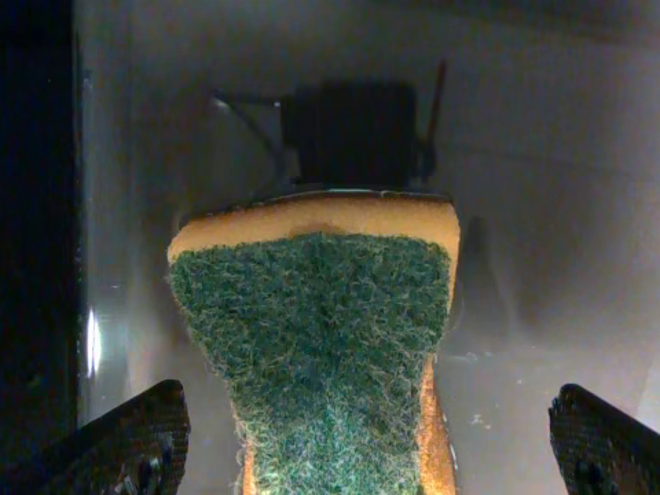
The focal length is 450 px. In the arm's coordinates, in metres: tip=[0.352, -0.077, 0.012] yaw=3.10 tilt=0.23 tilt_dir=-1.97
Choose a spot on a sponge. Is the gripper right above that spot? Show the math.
Sponge: pixel (310, 277)
Going straight down, the gripper lands at: (366, 406)
Gap right in the image ≈ -0.011 m
Gap up in the image ≈ 0.032 m
Image right, in the arm's axes = (cos(yaw), sin(yaw)) = (cos(3.10), sin(3.10)) = (-0.999, 0.042)
Image up, in the arm's axes = (-sin(yaw), cos(yaw)) = (-0.042, -0.999)
Move = gap right × image right + gap up × image up = -0.011 × (-0.999, 0.042) + 0.032 × (-0.042, -0.999) = (0.010, -0.032) m
Target = tip + move = (0.352, -0.077) + (0.010, -0.032) = (0.362, -0.109) m
Length of the move = √(0.010² + (-0.032)²) = 0.034 m
Lined up (within 0.02 m)? 0.034 ≥ 0.02, so no
